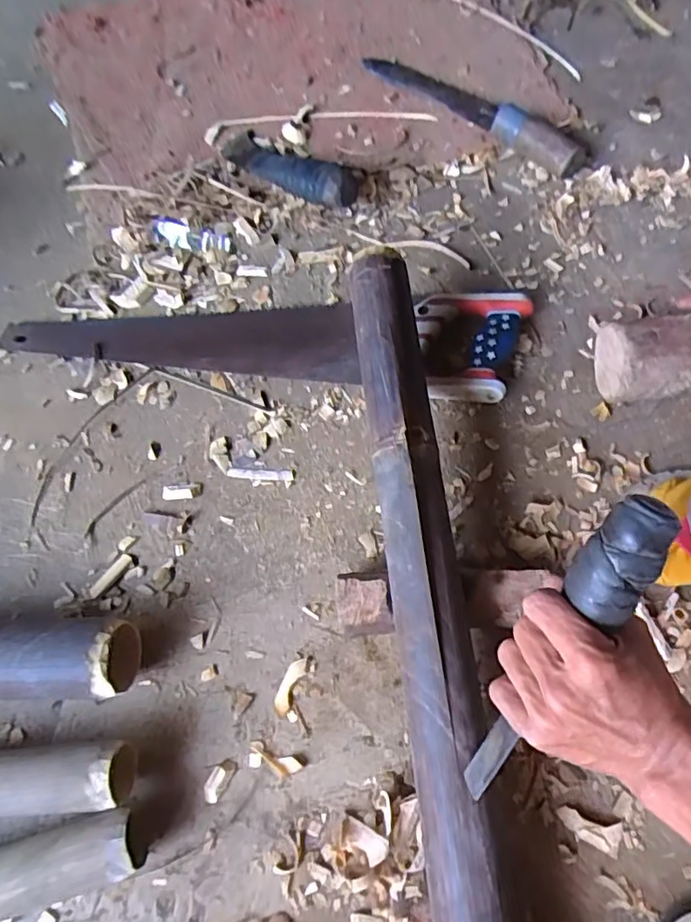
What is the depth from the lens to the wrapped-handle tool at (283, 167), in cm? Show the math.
Edge pixels: (222, 148), (358, 193)
True size parallel to the image plane ≈ 16.1 cm
Size in pixels = √((358 - 222)² + (193 - 148)²) = 143 px
Focal length ≈ 580 px
Depth = focal length · true size / size in pixels = 580 · 16.1 / 143 = 65.3 cm
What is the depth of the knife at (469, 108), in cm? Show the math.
Edge pixels: (367, 58), (576, 172)
True size parallel to the image plane ≈ 28.2 cm
Size in pixels = √((576 - 367)² + (172 - 58)²) = 238 px
Depth = focal length · true size / size in pixels = 580 · 28.2 / 238 = 68.7 cm
